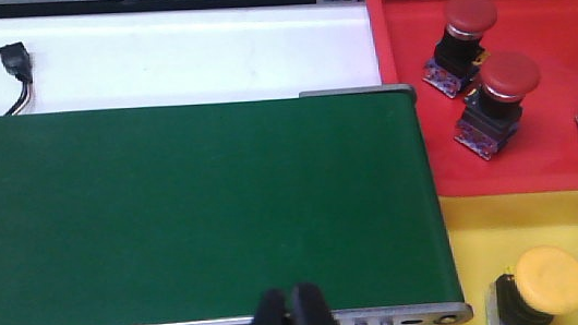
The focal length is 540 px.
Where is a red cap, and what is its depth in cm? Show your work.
Position in the image: (470, 12)
Endpoints: (445, 13), (496, 13)
Apparent span = 496 − 445 = 51 px
Real span ≈ 3.6 cm
Depth = focal length × real span ÷ apparent span = 540 × 3.6 ÷ 51 = 38.1 cm
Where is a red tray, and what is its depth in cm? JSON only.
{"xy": [567, 7], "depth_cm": 49.7}
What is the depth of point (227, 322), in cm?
28.3
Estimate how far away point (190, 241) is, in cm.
30.6
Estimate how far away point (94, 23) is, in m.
0.503
